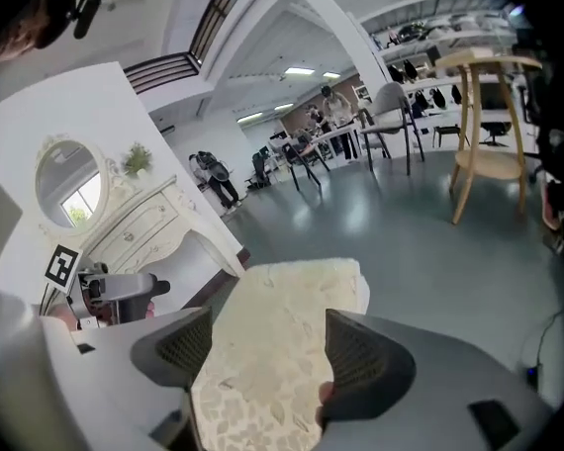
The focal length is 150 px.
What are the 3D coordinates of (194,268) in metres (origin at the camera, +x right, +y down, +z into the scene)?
(-0.631, 0.307, 0.947)

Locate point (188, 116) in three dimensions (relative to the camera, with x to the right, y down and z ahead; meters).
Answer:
(-2.223, -2.742, 2.839)

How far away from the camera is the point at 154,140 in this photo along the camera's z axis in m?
0.723

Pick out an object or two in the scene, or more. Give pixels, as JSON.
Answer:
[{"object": "stool seat", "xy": [274, 368]}]

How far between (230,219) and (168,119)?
263.0 centimetres

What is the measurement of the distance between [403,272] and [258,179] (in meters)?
3.749

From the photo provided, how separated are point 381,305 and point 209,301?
1.091 meters

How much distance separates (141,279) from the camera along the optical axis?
0.436ft

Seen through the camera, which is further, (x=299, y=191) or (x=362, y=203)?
(x=299, y=191)

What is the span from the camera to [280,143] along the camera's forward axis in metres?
1.852

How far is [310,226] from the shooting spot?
1.218 meters

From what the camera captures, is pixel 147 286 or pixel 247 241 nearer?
pixel 147 286

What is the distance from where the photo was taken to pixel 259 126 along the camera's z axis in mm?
5456

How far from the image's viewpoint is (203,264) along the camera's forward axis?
0.993 meters

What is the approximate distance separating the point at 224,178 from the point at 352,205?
2.631 metres

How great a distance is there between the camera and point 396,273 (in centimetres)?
57.2

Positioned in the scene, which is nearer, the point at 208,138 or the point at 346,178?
the point at 346,178

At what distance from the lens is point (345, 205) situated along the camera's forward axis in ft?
3.993
